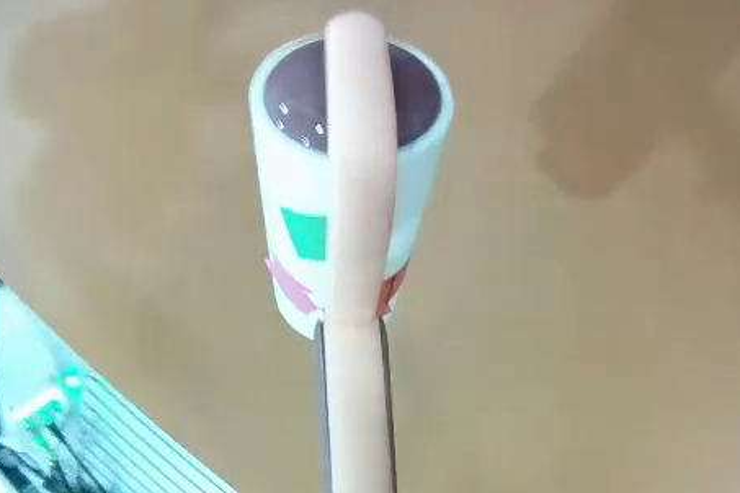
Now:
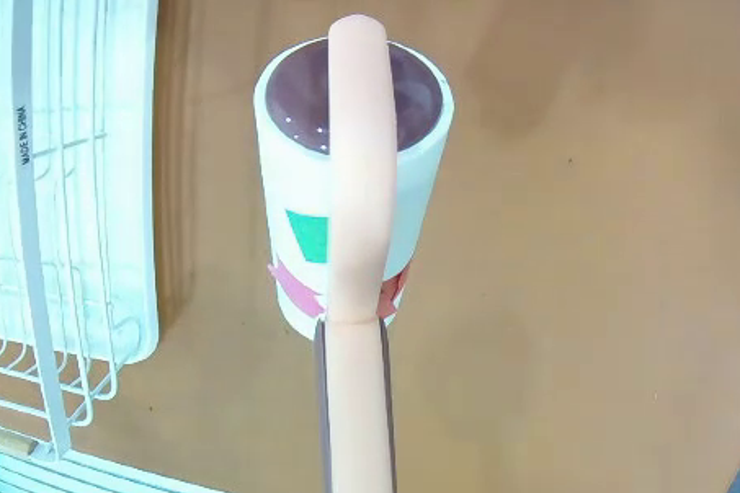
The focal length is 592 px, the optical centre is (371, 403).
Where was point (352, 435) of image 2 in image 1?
moved
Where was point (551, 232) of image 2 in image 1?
out of view
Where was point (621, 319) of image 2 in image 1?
out of view
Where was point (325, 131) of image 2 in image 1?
moved
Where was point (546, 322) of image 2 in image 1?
out of view
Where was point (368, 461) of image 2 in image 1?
moved
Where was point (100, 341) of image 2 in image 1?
hidden
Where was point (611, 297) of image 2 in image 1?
out of view
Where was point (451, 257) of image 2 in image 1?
out of view
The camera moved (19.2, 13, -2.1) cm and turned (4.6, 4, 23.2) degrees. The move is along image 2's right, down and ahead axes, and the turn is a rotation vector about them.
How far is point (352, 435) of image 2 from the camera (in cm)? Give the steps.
Same point in image 1: it moved, so can't triangulate
Estimated depth ≈ 14.3 cm
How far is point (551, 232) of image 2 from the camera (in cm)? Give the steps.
Same point in image 1: out of view, so can't triangulate
Estimated depth ≈ 35.3 cm
